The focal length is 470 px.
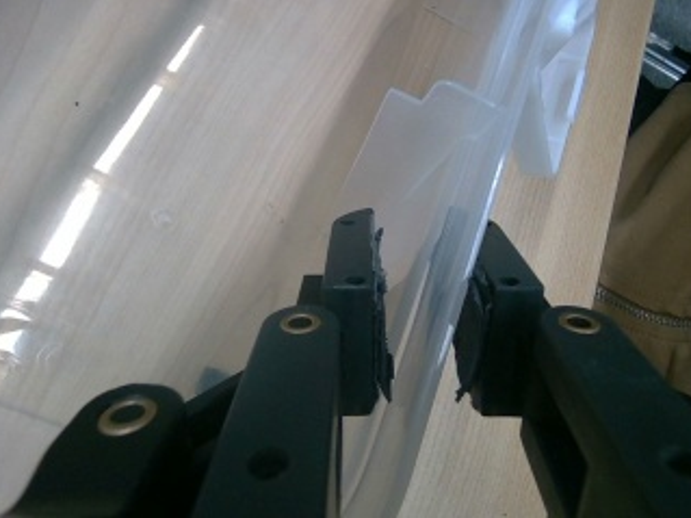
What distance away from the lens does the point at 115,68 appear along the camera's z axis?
180 mm

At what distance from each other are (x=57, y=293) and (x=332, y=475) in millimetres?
141

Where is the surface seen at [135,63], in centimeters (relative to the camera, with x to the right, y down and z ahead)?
(-7.9, -7.4, 18.2)

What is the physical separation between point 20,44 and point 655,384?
21.7 centimetres

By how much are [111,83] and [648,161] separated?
11.36 inches

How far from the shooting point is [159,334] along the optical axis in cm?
16.1

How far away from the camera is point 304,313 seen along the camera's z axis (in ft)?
0.261

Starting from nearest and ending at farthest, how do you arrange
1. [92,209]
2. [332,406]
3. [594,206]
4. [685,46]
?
[332,406]
[92,209]
[594,206]
[685,46]

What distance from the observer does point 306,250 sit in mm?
177

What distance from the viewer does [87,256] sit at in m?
0.163

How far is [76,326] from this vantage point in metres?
0.157

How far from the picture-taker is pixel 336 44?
20.1cm

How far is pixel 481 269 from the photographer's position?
87 mm

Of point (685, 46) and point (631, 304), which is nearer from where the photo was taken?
point (631, 304)

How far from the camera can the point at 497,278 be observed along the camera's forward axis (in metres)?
0.082

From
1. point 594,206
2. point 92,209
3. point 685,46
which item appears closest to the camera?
point 92,209

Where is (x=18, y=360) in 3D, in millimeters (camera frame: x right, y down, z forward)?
(-101, 32, 152)

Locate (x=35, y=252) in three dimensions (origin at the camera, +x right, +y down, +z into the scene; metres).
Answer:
(-0.101, -0.002, 0.160)

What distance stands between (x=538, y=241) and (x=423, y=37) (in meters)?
0.105

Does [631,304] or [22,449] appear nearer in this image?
[22,449]

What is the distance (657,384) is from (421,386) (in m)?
0.041

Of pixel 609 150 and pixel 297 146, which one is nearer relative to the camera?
pixel 297 146

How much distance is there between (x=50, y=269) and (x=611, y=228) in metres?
0.254
